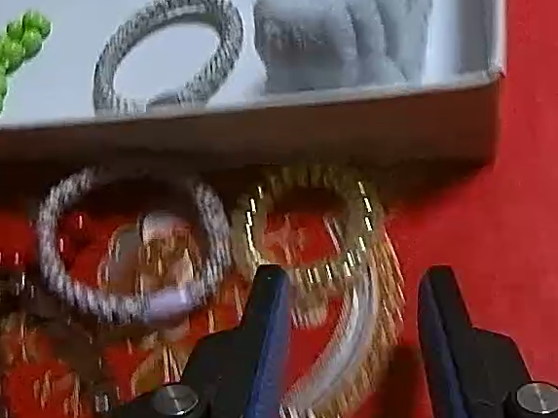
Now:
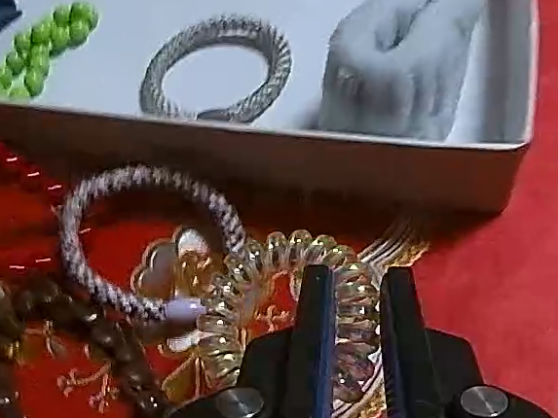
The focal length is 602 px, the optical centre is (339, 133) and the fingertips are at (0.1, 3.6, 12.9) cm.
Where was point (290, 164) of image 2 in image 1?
[249, 136]
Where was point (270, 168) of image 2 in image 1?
[229, 143]
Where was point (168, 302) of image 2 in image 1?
[130, 296]
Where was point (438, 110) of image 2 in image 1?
[394, 48]
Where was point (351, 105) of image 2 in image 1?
[284, 59]
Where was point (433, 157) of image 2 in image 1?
[398, 103]
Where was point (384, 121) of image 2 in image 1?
[327, 71]
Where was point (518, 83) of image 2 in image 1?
out of view
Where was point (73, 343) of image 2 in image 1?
[45, 347]
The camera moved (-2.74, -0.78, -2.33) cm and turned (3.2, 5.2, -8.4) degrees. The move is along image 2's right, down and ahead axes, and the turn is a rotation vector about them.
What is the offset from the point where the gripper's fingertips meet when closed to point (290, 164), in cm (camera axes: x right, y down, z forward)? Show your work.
Same point in image 1: (249, 136)
Lens distortion: small
With the camera's turn undone = (249, 136) rotated by (-3.2, -5.2, 8.4) degrees = (190, 152)
Parallax in x = 190 - 290 = -100 px
Pixels from centre = 190 - 339 = -149 px
Depth = (focal length * move right - pixels from centre * move ahead) / parallax = (602 * (-2.74) - (-149) * (-2.33)) / (-100) = (-1649.48 - 347.17) / (-100) = -1996.65 / (-100) = 20.0 cm
Right of the camera = (x - centre x) * depth / focal length = (290 - 339) * 20.0 / 602 = -1.6 cm
Down from the camera = (y - centre y) * depth / focal length = (164 - 133) * 20.0 / 602 = 1.0 cm
Offset = (right, down, depth) - fingertips = (-1.6, 1.0, 20.0) - (0.1, 3.6, 12.9) = (-1.7, -2.6, 7.1) cm
Between the fingers? no
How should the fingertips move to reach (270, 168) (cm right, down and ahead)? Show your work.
Same point in image 1: (229, 143)
Lens distortion: small
With the camera's turn undone = (229, 143) rotated by (-3.2, -5.2, 8.4) degrees = (169, 157)
Parallax in x = 169 - 270 = -101 px
Pixels from centre = 169 - 339 = -170 px
Depth = (focal length * move right - pixels from centre * move ahead) / parallax = (602 * (-2.74) - (-170) * (-2.33)) / (-101) = (-1649.48 - 396.1) / (-101) = -2045.58 / (-101) = 20.3 cm
Right of the camera = (x - centre x) * depth / focal length = (270 - 339) * 20.3 / 602 = -2.3 cm
Down from the camera = (y - centre y) * depth / focal length = (168 - 133) * 20.3 / 602 = 1.2 cm
Offset = (right, down, depth) - fingertips = (-2.3, 1.2, 20.3) - (0.1, 3.6, 12.9) = (-2.4, -2.4, 7.4) cm
Between the fingers? no
